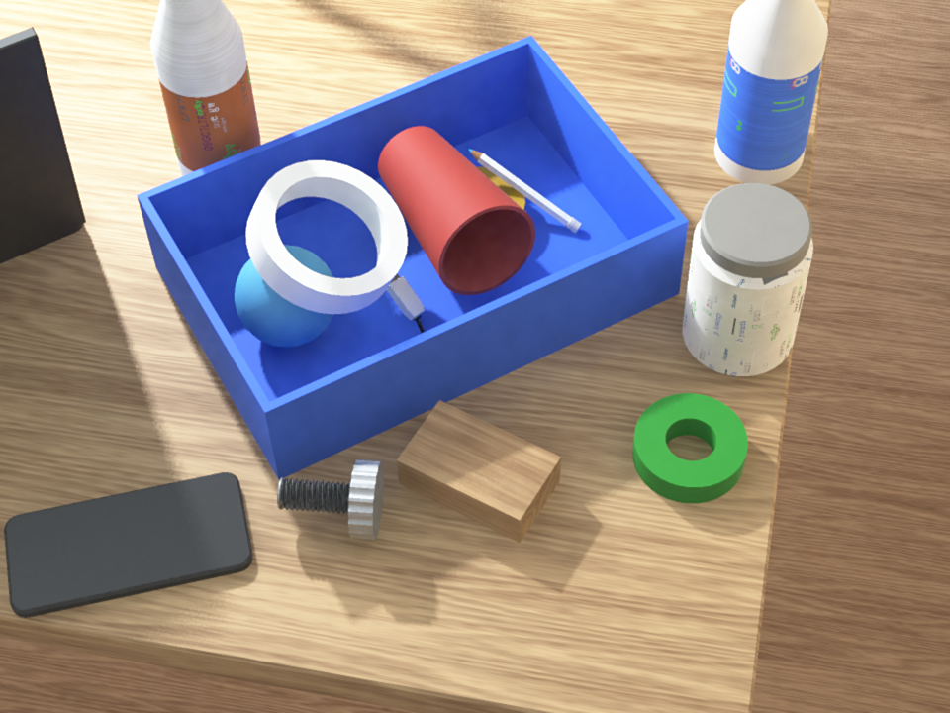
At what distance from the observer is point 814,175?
2.225 meters

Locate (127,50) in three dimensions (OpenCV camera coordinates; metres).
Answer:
(-0.267, -0.234, 1.306)

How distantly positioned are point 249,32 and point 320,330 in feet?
1.062

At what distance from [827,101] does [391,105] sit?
126.8 cm

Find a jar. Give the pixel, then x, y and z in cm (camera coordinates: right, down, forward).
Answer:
[747, 279], at (16.5, -4.7, 103.2)

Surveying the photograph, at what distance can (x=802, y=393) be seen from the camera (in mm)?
2019

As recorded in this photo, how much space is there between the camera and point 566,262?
1168 millimetres

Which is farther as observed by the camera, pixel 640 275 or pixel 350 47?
pixel 350 47

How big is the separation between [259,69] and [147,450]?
34.7cm

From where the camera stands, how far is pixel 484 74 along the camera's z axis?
1.195 metres

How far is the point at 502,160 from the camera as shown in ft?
4.022

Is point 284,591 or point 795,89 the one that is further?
point 795,89

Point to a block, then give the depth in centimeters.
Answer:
[479,470], 104.0 centimeters

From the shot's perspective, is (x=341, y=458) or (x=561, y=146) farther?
(x=561, y=146)

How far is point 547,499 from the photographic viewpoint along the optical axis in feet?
3.473

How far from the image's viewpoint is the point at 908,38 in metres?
2.376

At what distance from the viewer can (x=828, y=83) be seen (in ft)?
7.630

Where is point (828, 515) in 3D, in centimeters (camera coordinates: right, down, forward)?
(39.9, 17.9, 191.8)

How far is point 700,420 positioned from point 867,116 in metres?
1.328
